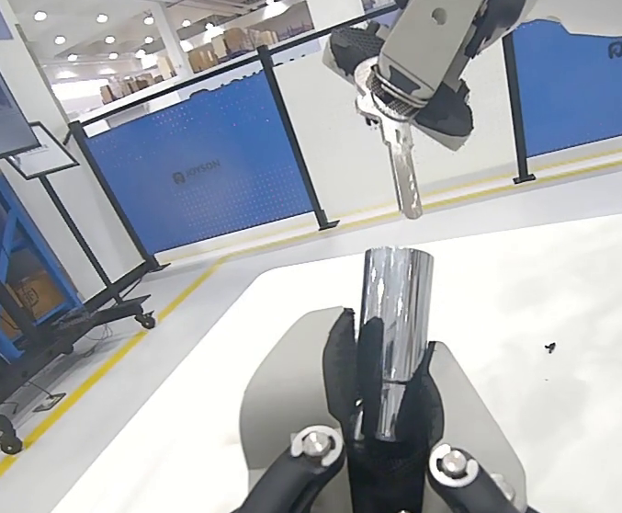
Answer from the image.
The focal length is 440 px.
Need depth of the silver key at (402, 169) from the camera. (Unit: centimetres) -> 15 cm
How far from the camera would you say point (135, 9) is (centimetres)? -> 498 cm
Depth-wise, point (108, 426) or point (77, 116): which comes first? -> point (108, 426)
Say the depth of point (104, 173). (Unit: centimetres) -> 371 cm
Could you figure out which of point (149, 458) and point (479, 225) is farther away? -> point (479, 225)
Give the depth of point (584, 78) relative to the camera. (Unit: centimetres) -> 254 cm
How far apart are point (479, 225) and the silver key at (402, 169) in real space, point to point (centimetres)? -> 244 cm
